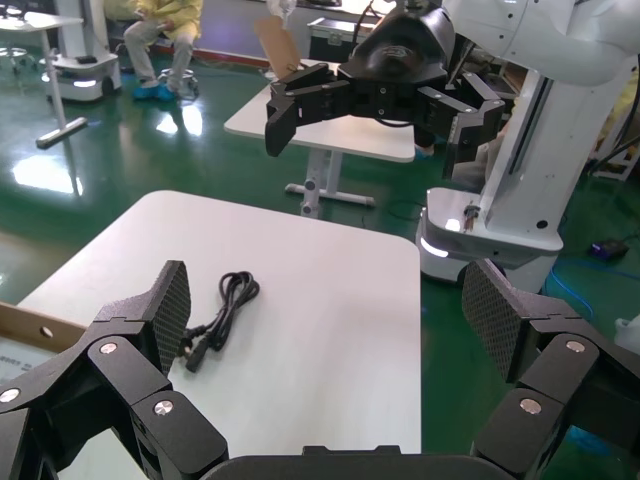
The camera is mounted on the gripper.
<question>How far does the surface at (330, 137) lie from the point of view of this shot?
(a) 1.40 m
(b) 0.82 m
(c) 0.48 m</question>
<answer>(a)</answer>
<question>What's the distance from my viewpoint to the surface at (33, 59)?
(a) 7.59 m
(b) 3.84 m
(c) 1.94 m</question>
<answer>(b)</answer>
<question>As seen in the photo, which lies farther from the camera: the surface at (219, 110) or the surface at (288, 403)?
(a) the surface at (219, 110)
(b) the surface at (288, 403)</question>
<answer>(a)</answer>
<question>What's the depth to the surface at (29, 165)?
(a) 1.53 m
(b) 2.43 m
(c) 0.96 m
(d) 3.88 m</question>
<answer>(b)</answer>
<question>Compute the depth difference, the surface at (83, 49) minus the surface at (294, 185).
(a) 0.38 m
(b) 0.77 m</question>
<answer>(b)</answer>
